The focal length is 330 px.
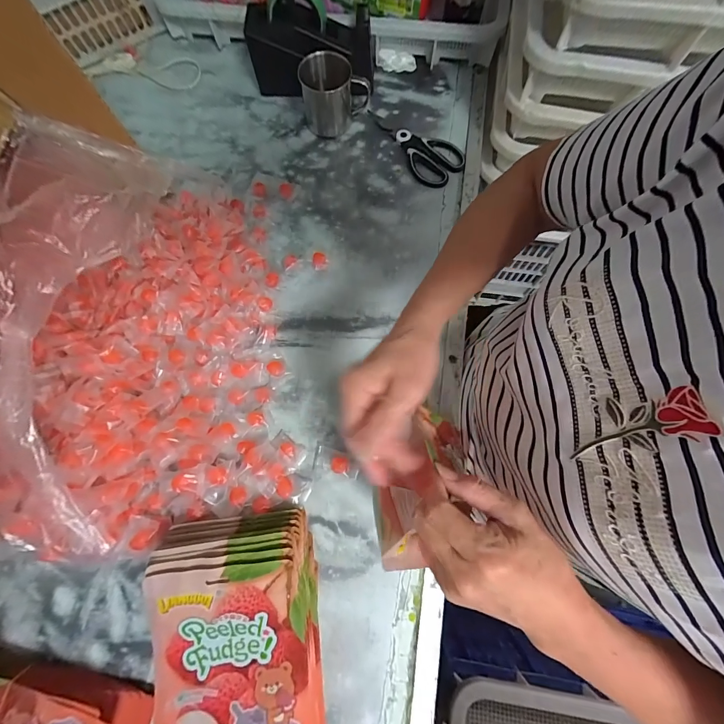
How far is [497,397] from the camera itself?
1.036 feet

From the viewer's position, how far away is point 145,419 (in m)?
0.409

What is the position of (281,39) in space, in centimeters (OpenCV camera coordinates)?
(-12.6, -50.7, 51.7)

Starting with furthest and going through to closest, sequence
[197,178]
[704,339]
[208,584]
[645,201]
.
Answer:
[197,178] → [208,584] → [645,201] → [704,339]

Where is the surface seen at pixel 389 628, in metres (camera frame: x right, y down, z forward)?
(0.031, 0.299, 0.370)

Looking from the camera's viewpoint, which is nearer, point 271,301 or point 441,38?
point 271,301

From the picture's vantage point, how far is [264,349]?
461 mm

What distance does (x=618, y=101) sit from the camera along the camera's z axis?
1.479 ft

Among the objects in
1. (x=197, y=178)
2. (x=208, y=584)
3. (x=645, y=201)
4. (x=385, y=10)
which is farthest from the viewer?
(x=385, y=10)

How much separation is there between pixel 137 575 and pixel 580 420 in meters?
0.497

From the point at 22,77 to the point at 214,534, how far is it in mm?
540

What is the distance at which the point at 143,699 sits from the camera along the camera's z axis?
34.6cm

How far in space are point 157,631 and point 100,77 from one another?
2.877 feet

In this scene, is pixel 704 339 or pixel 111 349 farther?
pixel 111 349

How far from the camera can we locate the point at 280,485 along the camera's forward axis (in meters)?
0.407

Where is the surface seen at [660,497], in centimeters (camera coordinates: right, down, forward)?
(16.6, 7.5, 18.3)

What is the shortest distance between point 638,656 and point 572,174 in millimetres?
350

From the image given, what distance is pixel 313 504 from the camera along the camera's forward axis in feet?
1.322

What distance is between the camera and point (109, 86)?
1.938 feet

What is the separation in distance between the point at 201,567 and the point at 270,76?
730mm

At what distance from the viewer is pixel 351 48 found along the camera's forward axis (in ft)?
1.770

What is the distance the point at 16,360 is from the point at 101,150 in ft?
0.917

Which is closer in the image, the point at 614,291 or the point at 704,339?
the point at 704,339
